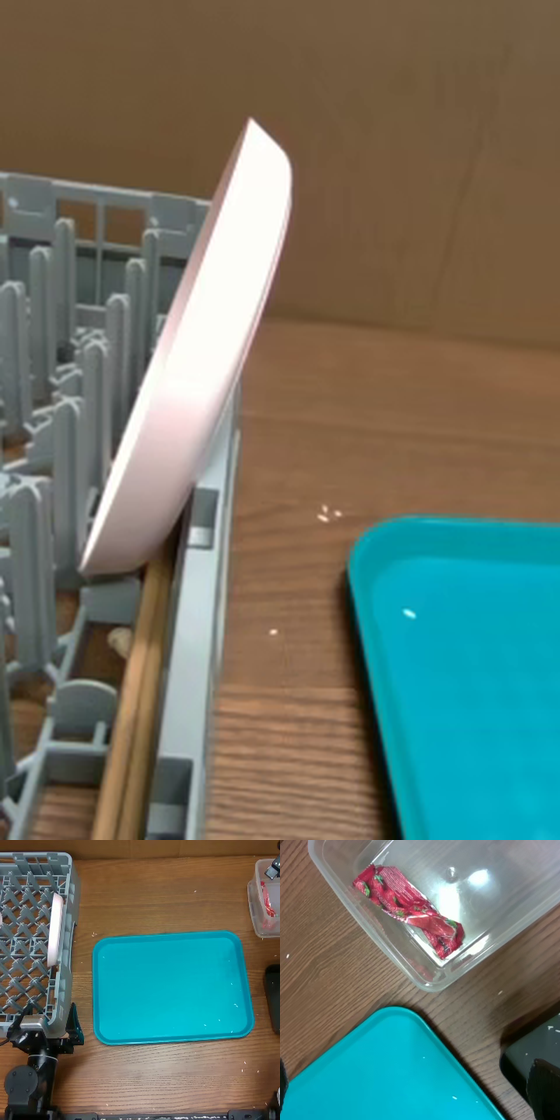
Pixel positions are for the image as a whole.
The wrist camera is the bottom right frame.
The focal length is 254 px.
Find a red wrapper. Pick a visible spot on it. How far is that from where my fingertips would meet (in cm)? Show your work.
Where the fingertips would meet: pixel (405, 1072), depth ≈ 9.5 cm
Red wrapper: pixel (408, 910), depth ≈ 28.0 cm
Ahead = object depth − fingertip depth = 28.0 − 9.5 = 18.5 cm
Right of the fingertips ≈ 0.3 cm
Down from the fingertips ≈ -11.1 cm
Total distance = √(ahead² + right² + down²) = √(18.5² + 0.3² + (-11.1)²) = 21.6 cm
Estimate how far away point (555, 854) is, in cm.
27.2
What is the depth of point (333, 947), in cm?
35.0
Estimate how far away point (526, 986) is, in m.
0.300
